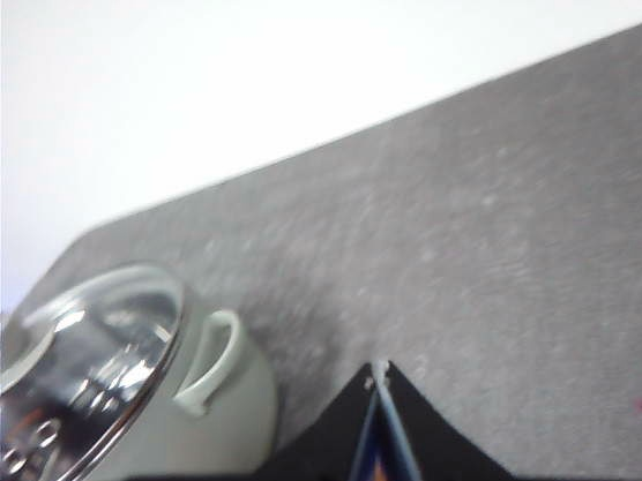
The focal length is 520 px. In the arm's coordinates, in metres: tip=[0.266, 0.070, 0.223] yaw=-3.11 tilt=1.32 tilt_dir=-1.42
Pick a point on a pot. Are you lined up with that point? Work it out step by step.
Pot: pixel (129, 380)
Where the gripper would land if it went straight down: below the image
Error right in the image ~ -0.274 m
Error up in the image ~ 0.198 m
Image right, in the arm's axes = (cos(yaw), sin(yaw)) = (cos(-3.11), sin(-3.11)) = (-1.000, -0.032)
Image up, in the arm's axes = (-sin(yaw), cos(yaw)) = (0.032, -1.000)
Move = error right * image right + error up * image up = -0.274 * (-1.000, -0.032) + 0.198 * (0.032, -1.000) = (0.280, -0.189) m
New position = tip + move = (0.266, 0.070) + (0.280, -0.189) = (0.546, -0.119) m
Distance to move = sqrt(0.280**2 + (-0.189)**2) = 0.338 m
Lined up (within 0.02 m)? 0.338 >= 0.02, so no
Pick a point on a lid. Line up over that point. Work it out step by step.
Lid: pixel (109, 363)
Where the gripper would land if it went straight down: below the image
Error right in the image ~ -0.291 m
Error up in the image ~ 0.211 m
Image right, in the arm's axes = (cos(yaw), sin(yaw)) = (cos(-3.11), sin(-3.11)) = (-1.000, -0.032)
Image up, in the arm's axes = (-sin(yaw), cos(yaw)) = (0.032, -1.000)
Move = error right * image right + error up * image up = -0.291 * (-1.000, -0.032) + 0.211 * (0.032, -1.000) = (0.298, -0.202) m
New position = tip + move = (0.266, 0.070) + (0.298, -0.202) = (0.564, -0.132) m
Distance to move = sqrt(0.298**2 + (-0.202)**2) = 0.360 m
Lined up before moving (within 0.02 m)? 0.360 >= 0.02, so no
